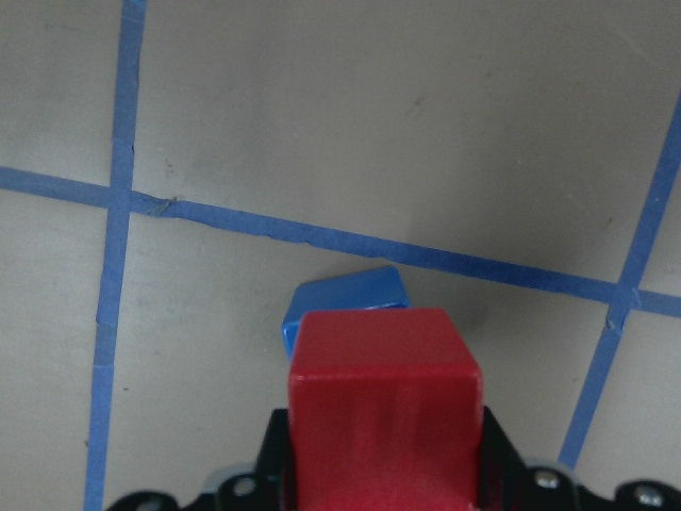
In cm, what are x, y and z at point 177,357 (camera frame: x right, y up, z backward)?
(-8.1, -5.0, -24.2)

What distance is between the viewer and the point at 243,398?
0.247m

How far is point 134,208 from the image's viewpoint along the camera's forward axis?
8.87 inches

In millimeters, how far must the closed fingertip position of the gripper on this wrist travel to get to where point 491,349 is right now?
99

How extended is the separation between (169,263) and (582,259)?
0.191 m

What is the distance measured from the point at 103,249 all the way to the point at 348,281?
11.5 cm

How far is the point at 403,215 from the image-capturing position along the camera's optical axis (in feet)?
0.734

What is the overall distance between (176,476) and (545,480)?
0.691 ft

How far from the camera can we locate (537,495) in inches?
4.10

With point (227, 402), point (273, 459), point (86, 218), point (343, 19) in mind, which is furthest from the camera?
point (227, 402)

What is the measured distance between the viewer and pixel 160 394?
24.8 cm

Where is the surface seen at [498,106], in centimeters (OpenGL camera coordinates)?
(6.7, 6.4, -21.2)

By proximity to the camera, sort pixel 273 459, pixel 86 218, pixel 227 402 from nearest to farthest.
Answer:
pixel 273 459
pixel 86 218
pixel 227 402

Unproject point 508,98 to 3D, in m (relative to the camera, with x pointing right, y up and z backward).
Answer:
(0.070, 0.067, -0.211)

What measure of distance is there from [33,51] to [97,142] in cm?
4.5

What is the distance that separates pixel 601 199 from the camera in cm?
22.0

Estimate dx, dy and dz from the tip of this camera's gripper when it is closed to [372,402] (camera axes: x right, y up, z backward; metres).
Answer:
(-0.004, 0.018, 0.028)

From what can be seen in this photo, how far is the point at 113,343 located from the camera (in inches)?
9.51

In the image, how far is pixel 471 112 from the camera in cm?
21.2

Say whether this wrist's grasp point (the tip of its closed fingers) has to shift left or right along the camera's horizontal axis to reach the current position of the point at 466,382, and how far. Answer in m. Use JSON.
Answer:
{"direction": "right", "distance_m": 0.021}

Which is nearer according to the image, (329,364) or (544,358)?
(329,364)

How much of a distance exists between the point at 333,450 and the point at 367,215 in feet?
0.377

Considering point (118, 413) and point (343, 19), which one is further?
point (118, 413)

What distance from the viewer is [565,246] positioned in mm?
225

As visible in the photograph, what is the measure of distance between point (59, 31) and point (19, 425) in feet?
0.636

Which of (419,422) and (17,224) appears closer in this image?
(419,422)

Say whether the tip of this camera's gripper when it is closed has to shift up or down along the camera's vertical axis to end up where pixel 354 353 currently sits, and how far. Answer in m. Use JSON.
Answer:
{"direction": "up", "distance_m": 0.030}
